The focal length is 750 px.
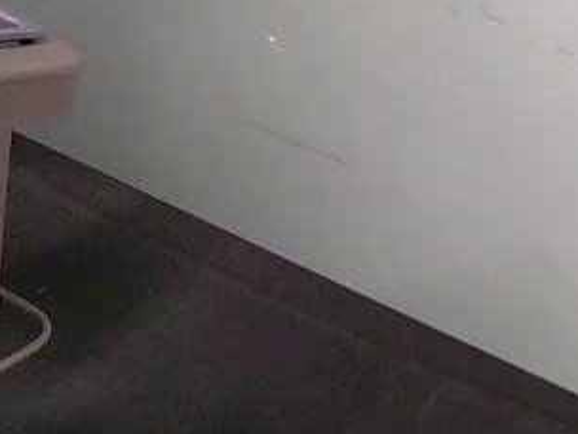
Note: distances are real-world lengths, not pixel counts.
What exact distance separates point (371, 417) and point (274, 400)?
46 mm

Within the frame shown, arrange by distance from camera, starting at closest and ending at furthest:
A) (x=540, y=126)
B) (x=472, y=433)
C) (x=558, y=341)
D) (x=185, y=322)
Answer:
(x=472, y=433) < (x=185, y=322) < (x=540, y=126) < (x=558, y=341)

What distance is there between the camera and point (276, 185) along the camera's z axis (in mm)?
790

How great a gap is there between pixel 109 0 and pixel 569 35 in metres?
0.465

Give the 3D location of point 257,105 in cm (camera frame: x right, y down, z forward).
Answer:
(-2.9, -11.2, 77.0)

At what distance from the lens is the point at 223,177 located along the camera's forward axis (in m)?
0.815

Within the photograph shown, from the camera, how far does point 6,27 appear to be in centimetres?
18.6

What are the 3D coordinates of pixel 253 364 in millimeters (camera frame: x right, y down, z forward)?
(-16, 71, 364)

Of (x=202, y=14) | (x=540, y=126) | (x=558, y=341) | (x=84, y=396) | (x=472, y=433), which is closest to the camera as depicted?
(x=84, y=396)

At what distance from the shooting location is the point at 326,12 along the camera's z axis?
27.87 inches

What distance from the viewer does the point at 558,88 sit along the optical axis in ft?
2.090

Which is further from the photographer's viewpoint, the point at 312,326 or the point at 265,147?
the point at 265,147

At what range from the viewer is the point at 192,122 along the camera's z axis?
808 millimetres

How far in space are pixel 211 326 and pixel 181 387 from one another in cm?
4.9

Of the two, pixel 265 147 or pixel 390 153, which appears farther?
pixel 265 147

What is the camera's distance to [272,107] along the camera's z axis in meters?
0.763

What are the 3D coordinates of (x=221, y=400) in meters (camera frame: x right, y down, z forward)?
(-0.029, 0.082, 0.337)

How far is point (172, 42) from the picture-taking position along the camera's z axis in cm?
78.9

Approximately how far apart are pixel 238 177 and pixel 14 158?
34.3cm

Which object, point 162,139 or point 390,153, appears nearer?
point 390,153

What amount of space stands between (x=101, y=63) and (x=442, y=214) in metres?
0.397

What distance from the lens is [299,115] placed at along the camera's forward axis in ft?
2.469

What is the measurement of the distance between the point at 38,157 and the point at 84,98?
1.259ft
